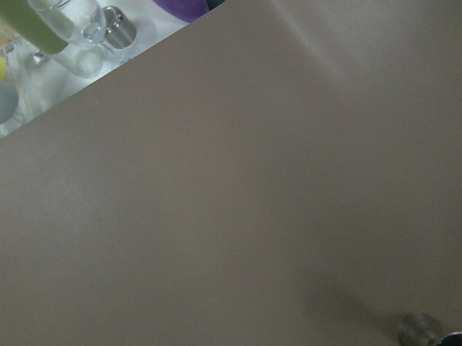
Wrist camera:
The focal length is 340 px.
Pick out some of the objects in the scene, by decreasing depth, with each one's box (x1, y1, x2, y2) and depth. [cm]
- grey round object: [103, 6, 136, 49]; 59.1 cm
- yellow object: [0, 56, 6, 80]; 58.2 cm
- grey round object: [0, 81, 19, 124]; 54.6 cm
- grey round object: [398, 313, 443, 346]; 32.1 cm

